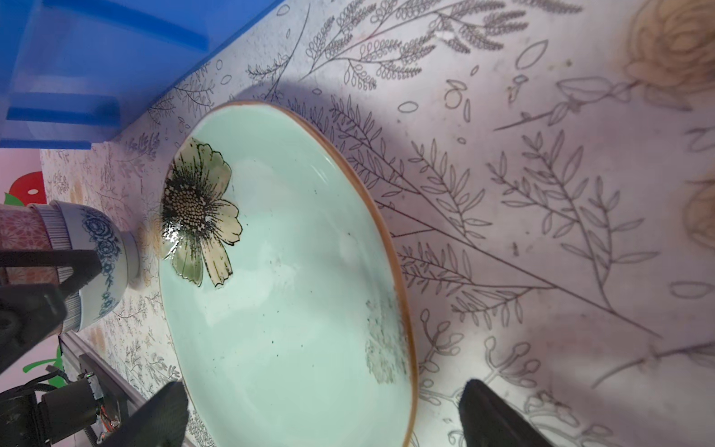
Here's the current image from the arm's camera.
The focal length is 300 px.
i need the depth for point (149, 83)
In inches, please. About 7.8 inches
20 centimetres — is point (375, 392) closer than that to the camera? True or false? True
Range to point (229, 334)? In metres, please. About 0.190 metres
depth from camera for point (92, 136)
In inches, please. About 10.8 inches
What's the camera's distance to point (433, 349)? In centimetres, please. About 12.5 centimetres
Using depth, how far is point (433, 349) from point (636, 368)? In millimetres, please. About 57 millimetres
